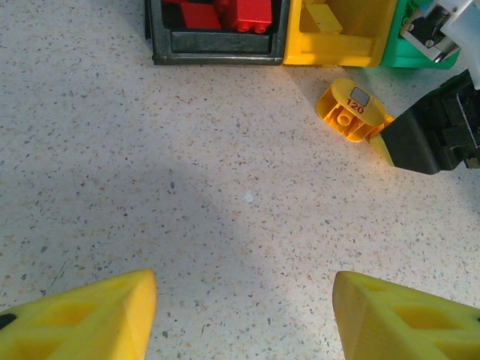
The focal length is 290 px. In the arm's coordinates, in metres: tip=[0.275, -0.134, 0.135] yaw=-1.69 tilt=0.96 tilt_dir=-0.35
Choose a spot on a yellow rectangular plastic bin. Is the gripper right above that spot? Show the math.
Yellow rectangular plastic bin: pixel (317, 44)
Spot straight below the gripper: (189, 303)
Error right in the image ≈ 0.099 m
Error up in the image ≈ 0.232 m
Image right, in the arm's axes = (cos(yaw), sin(yaw)) = (cos(-1.69), sin(-1.69)) = (-0.119, -0.993)
Image up, in the arm's axes = (-sin(yaw), cos(yaw)) = (0.993, -0.119)
Move = error right · image right + error up · image up = 0.099 · (-0.119, -0.993) + 0.232 · (0.993, -0.119) = (0.219, -0.126) m
New position = tip + move = (0.275, -0.134) + (0.219, -0.126) = (0.494, -0.260) m
Distance to move = √(0.219² + (-0.126)²) = 0.253 m
Lined up (within 0.02 m)? 0.253 ≥ 0.02, so no
